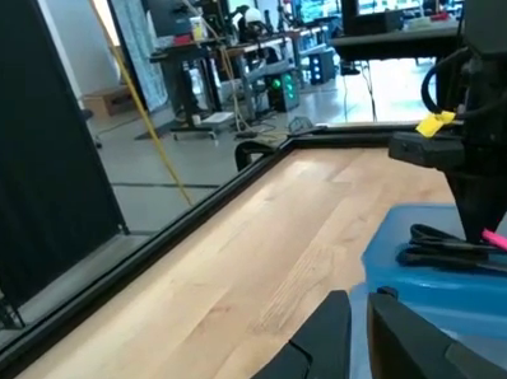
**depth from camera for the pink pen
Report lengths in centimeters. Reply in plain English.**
The photo places the pink pen at a depth of 35.3 centimetres.

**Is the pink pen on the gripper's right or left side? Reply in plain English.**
To bring the tool in line with the pink pen, nudge it right.

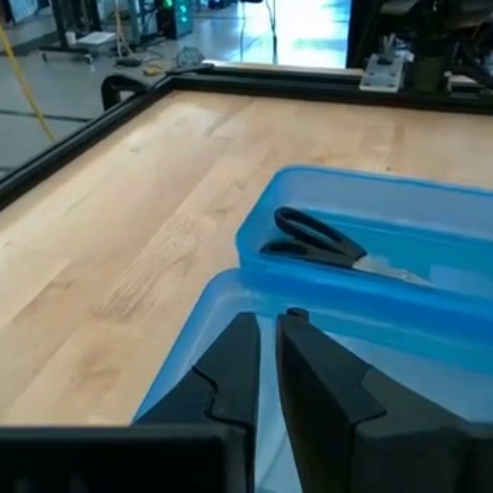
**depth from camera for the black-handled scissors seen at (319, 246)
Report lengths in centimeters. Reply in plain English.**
The photo places the black-handled scissors seen at (319, 246) at a depth of 34.4 centimetres.

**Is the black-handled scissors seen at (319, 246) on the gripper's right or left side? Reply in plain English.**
To bring the tool in line with the black-handled scissors seen at (319, 246), nudge it right.

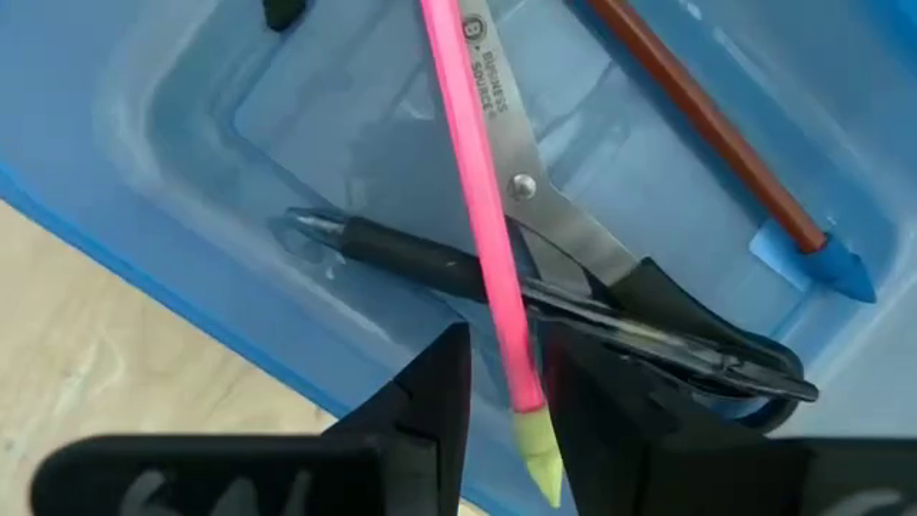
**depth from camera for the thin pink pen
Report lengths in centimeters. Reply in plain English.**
The photo places the thin pink pen at a depth of 10.7 centimetres.

